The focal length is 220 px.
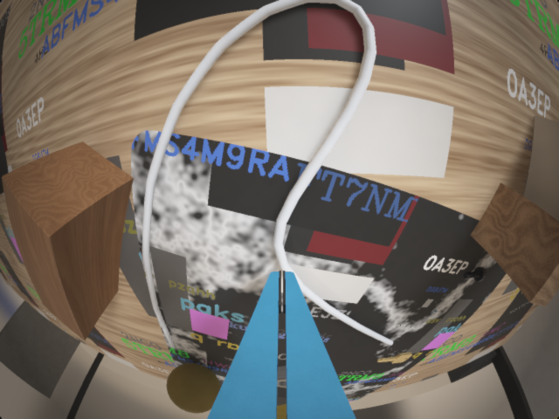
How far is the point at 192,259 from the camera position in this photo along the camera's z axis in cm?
12.4

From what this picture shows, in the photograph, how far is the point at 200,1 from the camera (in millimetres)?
60

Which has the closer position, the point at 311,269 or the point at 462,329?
the point at 311,269

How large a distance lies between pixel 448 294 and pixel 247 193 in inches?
7.05

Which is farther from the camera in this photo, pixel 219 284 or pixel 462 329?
pixel 462 329

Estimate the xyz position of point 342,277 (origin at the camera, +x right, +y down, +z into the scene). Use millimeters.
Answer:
(39, 41, 124)

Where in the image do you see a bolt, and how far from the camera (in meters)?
(476,274), 0.113 meters

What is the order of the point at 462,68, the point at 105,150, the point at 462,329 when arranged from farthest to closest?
the point at 462,329 > the point at 105,150 > the point at 462,68

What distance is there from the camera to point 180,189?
0.103 metres

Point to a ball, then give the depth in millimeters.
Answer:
(193, 388), 160 millimeters

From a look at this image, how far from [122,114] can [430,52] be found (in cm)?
15.6

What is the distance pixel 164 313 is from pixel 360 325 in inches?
6.51

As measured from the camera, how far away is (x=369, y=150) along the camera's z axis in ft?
0.294

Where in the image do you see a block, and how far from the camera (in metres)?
(70, 230), 0.059 metres

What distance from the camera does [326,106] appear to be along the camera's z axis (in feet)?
0.270

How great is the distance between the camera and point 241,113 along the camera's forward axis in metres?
0.085

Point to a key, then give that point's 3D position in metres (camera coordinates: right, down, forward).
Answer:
(396,358), at (0.133, 0.169, 0.179)

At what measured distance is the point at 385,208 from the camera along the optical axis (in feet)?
0.334

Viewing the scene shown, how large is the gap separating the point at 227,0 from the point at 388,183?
11.5 cm

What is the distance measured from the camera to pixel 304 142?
9.0cm

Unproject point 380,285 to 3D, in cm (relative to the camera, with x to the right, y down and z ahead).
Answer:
(6.7, 5.1, 12.7)
